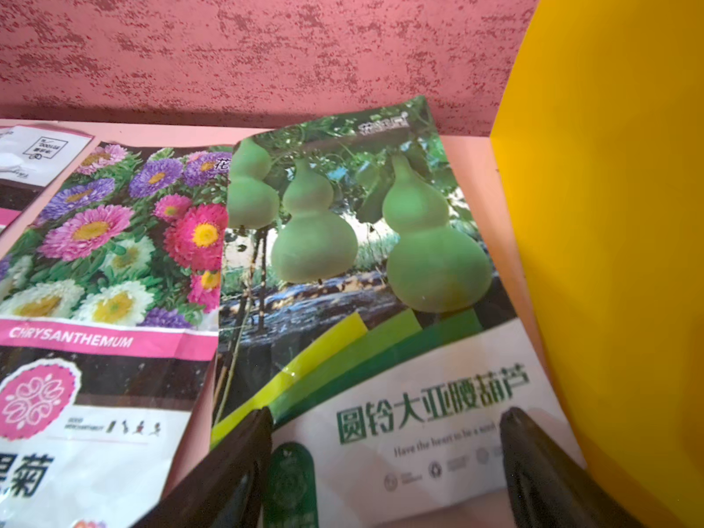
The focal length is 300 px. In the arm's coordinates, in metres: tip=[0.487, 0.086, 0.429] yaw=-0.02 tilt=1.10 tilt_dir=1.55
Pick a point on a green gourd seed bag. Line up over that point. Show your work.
Green gourd seed bag: pixel (376, 256)
Spot straight below the gripper: (383, 428)
Offset right in the picture ≈ -0.004 m
Offset up in the picture ≈ 0.062 m
Picture right, in the arm's axes = (cos(yaw), sin(yaw)) = (cos(-0.02), sin(-0.02)) = (1.000, -0.020)
Picture up, in the arm's axes = (-sin(yaw), cos(yaw)) = (0.020, 1.000)
Move = offset right × picture right + offset up × picture up = -0.004 × (1.000, -0.020) + 0.062 × (0.020, 1.000) = (-0.003, 0.062) m
New position = tip + move = (0.487, 0.086) + (-0.003, 0.062) = (0.484, 0.148) m
Distance to move = √((-0.003)² + 0.062²) = 0.062 m
Lined up before moving (within 0.02 m)? 0.062 ≥ 0.02, so no
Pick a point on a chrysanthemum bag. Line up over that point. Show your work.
Chrysanthemum bag: pixel (102, 256)
Spot straight below the gripper: (383, 428)
Offset right in the picture ≈ -0.128 m
Offset up in the picture ≈ 0.063 m
Picture right, in the arm's axes = (cos(yaw), sin(yaw)) = (cos(-0.02), sin(-0.02)) = (1.000, -0.020)
Picture up, in the arm's axes = (-sin(yaw), cos(yaw)) = (0.020, 1.000)
Move = offset right × picture right + offset up × picture up = -0.128 × (1.000, -0.020) + 0.063 × (0.020, 1.000) = (-0.127, 0.066) m
New position = tip + move = (0.487, 0.086) + (-0.127, 0.066) = (0.360, 0.152) m
Distance to move = √((-0.127)² + 0.066²) = 0.143 m
Lined up before moving (within 0.02 m)? 0.143 ≥ 0.02, so no
